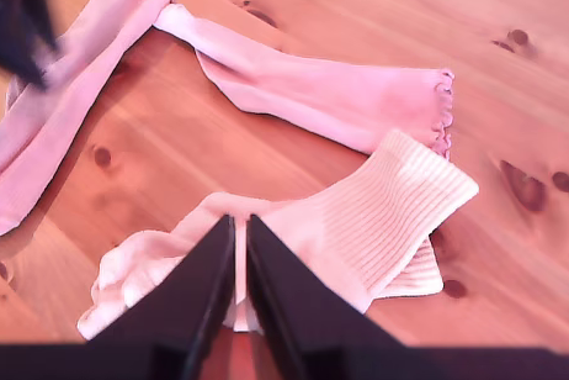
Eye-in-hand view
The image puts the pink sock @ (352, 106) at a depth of 15.8 inches.
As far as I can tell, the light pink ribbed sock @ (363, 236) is 13.2 inches from the camera.
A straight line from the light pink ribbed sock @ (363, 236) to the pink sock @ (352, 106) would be 4.1 inches long.
